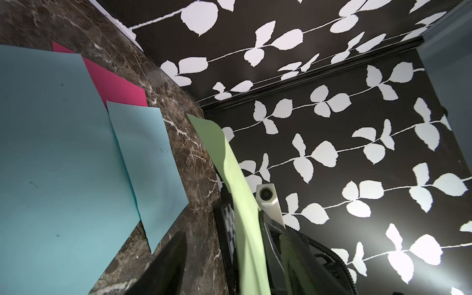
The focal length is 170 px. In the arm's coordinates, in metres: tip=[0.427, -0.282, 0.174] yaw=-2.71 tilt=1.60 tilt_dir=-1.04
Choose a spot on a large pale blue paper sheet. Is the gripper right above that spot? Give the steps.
Large pale blue paper sheet: pixel (64, 153)
Going straight down, the gripper lands at: (15, 293)
Offset right in the image ≈ -0.066 m, after correcting for the viewing angle (in raw pixels, the point is right of the landing spot)
Offset up in the image ≈ 0.078 m
Image right, in the arm's axes = (cos(yaw), sin(yaw)) = (cos(-2.71), sin(-2.71)) = (-0.908, -0.418)
Image up, in the arm's axes = (-sin(yaw), cos(yaw)) = (0.418, -0.908)
Move = offset right × image right + offset up × image up = -0.066 × (-0.908, -0.418) + 0.078 × (0.418, -0.908) = (0.093, -0.043) m
New position = tip + move = (0.427, -0.282) + (0.093, -0.043) = (0.520, -0.325) m
Distance to move = √(0.093² + (-0.043)²) = 0.102 m
Lined up (within 0.02 m)? 0.102 ≥ 0.02, so no
